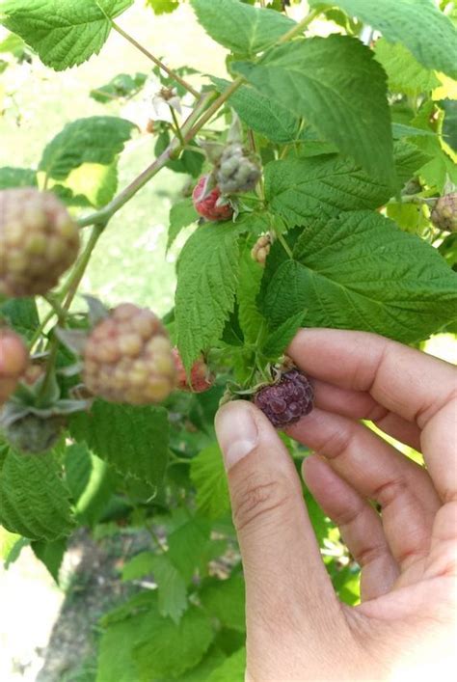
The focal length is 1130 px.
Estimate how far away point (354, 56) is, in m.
0.18
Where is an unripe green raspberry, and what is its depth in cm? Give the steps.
Location: (129, 358)
Opposite edges: (120, 305), (139, 404)
Span in the image = √((139 - 120)² + (404 - 305)²) = 101 px
Physical span ≈ 1.4 cm
Distance = focal length × physical span / span in the image = 1130 × 1.4 / 101 = 15.7 cm
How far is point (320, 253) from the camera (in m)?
0.23
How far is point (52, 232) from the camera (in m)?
0.15
